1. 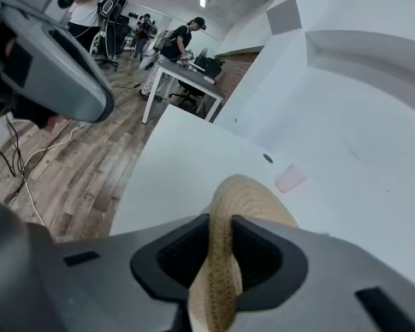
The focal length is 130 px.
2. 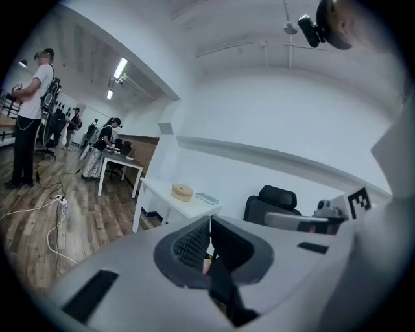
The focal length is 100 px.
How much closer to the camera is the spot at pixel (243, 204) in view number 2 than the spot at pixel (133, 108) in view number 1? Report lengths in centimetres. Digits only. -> 61
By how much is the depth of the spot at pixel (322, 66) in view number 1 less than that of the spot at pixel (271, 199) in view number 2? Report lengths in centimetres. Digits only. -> 34
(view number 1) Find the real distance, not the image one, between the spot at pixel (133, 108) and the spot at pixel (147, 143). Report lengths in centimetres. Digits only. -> 177
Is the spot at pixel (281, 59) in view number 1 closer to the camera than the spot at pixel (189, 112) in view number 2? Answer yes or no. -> yes
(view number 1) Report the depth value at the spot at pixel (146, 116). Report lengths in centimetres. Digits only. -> 143
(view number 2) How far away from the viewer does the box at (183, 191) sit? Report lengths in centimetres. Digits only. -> 80
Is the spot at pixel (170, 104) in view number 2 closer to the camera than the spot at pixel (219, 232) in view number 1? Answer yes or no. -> no
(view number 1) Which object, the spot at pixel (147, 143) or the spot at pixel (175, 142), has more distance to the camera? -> spot at pixel (175, 142)
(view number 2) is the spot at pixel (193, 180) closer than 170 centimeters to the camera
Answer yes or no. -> yes
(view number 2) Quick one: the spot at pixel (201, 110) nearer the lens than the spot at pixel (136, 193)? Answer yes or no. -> yes
